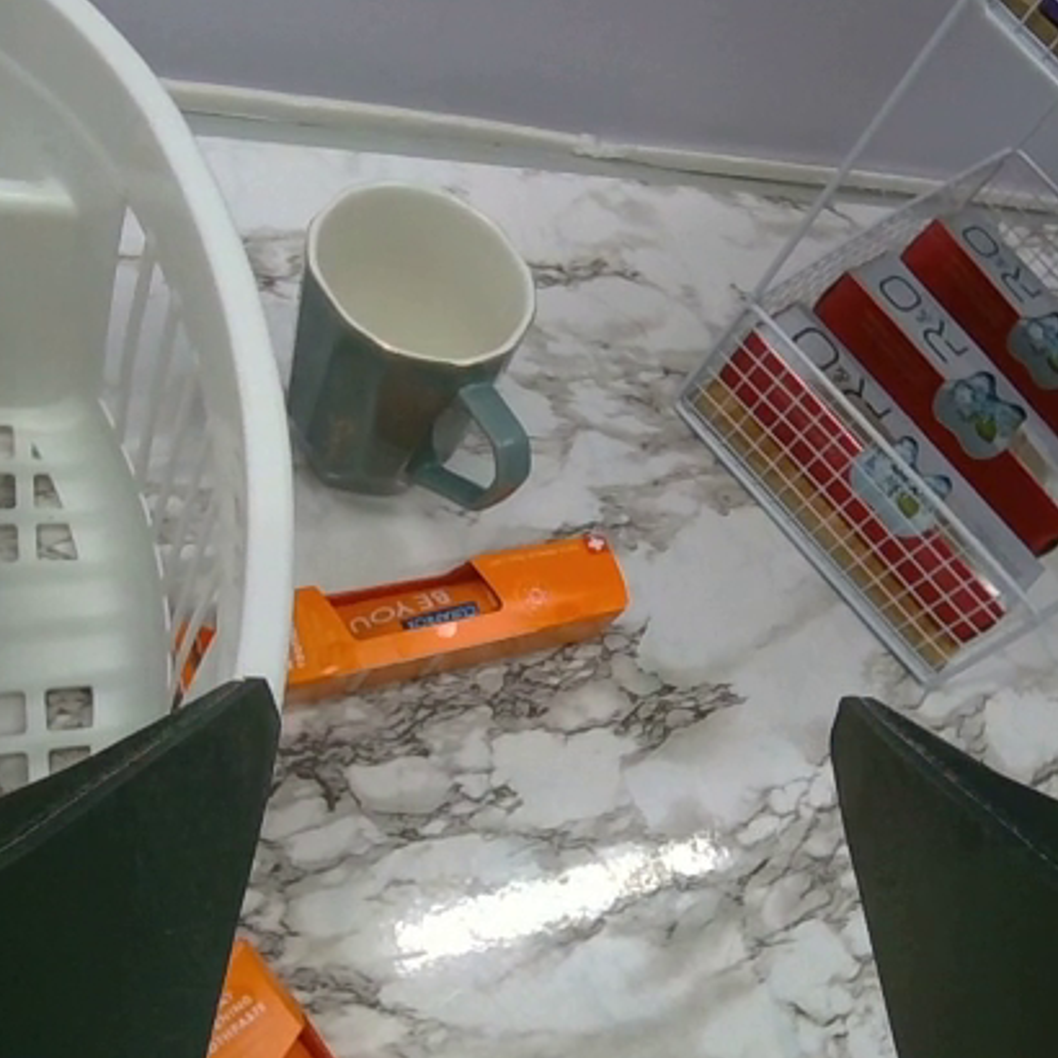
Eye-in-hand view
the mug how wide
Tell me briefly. Just about 3.0 inches.
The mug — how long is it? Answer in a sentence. I'd say 4.5 inches.
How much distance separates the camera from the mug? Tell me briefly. 14.9 inches, roughly.
